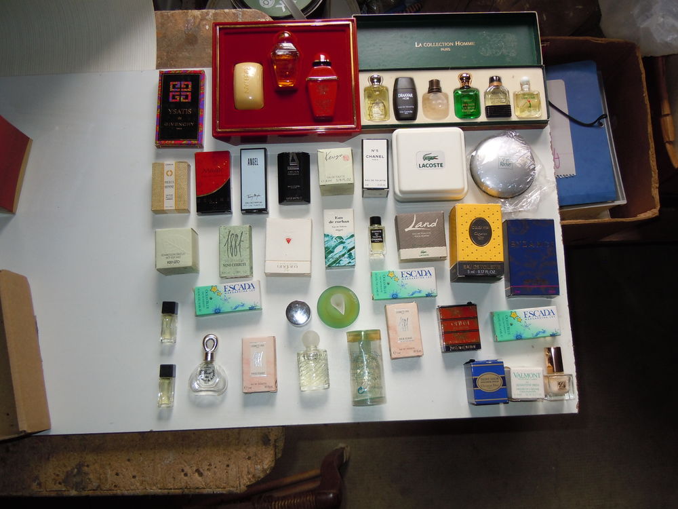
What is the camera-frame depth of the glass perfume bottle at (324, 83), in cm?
70.8
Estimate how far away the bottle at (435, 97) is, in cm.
73.0
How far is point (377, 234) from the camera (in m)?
0.64
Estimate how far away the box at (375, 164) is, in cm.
67.1
